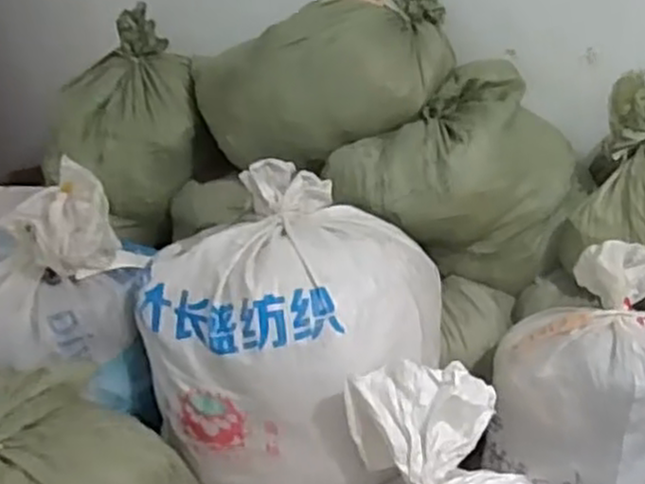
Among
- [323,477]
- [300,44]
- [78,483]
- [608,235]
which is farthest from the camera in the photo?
[300,44]

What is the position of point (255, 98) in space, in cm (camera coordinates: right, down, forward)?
(-13.3, -30.2, 164.2)

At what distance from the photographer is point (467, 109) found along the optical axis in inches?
60.90

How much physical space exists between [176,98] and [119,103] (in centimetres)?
12.9

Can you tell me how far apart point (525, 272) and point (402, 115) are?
421 mm

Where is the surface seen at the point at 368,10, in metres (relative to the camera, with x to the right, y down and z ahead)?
(0.102, -0.491, 1.618)

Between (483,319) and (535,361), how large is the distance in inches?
10.44

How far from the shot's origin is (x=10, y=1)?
2238 millimetres

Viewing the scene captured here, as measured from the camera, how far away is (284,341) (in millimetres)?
1225

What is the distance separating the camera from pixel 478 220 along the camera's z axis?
58.90 inches

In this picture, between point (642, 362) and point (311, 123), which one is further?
point (311, 123)

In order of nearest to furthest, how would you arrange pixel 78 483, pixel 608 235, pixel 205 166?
pixel 78 483, pixel 608 235, pixel 205 166

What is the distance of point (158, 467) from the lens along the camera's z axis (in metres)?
1.18

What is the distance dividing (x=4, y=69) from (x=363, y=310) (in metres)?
1.49

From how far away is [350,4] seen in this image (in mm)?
1639

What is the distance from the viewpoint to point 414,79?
1557mm

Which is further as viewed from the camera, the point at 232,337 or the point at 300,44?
the point at 300,44

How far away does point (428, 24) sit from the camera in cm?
160.2

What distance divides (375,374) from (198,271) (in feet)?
1.18

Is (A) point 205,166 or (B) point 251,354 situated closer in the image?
(B) point 251,354

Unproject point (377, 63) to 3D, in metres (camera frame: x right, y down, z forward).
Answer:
(0.113, -0.358, 1.528)

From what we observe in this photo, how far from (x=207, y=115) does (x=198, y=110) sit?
56 mm

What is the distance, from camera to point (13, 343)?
140.8 cm
